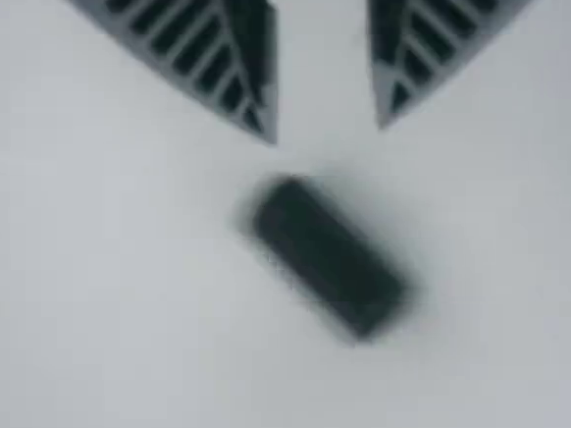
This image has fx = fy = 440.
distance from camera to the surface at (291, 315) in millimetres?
200 millimeters.

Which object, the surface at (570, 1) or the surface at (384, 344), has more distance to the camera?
The surface at (570, 1).

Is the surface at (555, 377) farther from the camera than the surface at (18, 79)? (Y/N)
Y.

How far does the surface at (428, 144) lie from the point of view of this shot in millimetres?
253 millimeters.

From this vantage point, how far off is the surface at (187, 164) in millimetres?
195 millimeters.

